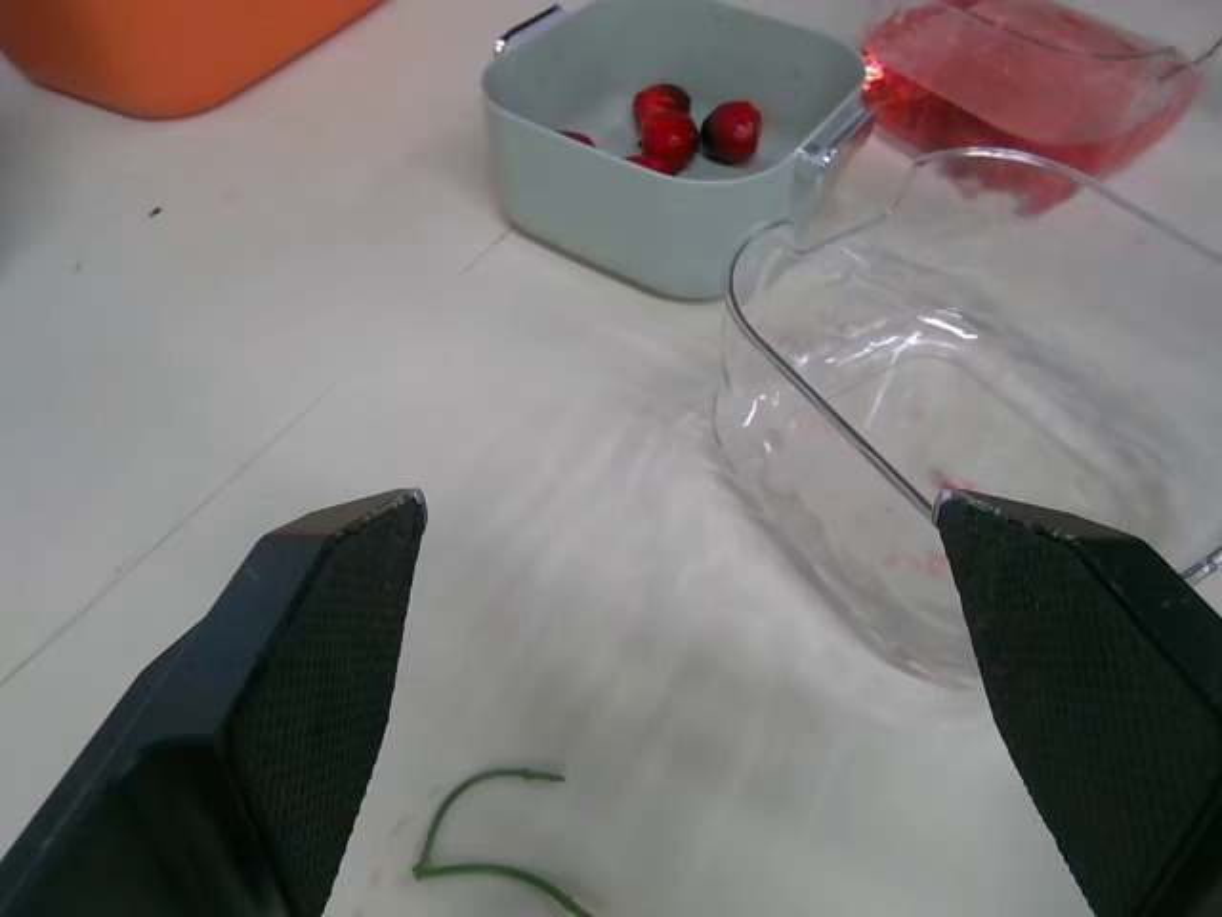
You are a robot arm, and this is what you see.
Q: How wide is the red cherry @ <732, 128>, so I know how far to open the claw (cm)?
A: Looks like 3 centimetres.
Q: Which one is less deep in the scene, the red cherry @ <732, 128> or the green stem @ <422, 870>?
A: The green stem is nearer.
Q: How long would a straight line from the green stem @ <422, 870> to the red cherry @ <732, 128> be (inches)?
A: ~13 inches
